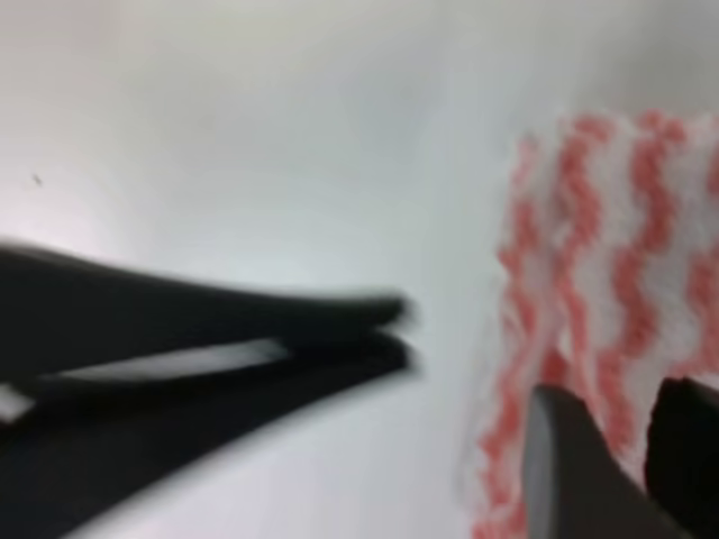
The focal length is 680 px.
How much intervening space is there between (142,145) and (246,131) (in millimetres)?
35

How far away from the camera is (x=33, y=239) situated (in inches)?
8.51

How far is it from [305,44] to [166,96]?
4.4 cm

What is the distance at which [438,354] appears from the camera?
0.160m

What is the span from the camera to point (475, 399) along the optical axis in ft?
0.513

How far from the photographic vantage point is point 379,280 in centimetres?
16.4

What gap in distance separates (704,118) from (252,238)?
105 mm

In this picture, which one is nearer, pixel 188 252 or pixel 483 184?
pixel 483 184

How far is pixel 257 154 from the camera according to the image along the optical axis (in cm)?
17.4

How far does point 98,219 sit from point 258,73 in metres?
0.068

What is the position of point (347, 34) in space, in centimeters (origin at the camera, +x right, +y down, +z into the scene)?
(0.0, -5.9, 15.9)

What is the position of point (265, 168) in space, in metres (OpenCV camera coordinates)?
(-0.021, -0.031, 0.173)

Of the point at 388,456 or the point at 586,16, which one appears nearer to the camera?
the point at 586,16

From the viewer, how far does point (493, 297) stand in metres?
0.151

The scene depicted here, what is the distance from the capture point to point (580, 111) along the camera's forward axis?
0.455ft

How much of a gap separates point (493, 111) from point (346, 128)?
0.035 metres

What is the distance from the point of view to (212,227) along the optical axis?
0.183 metres

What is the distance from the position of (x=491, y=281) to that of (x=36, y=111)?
146 millimetres

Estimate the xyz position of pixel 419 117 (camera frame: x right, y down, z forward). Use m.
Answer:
(0.016, -0.039, 0.154)

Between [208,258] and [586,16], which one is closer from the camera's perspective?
[586,16]

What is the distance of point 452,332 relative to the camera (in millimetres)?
158
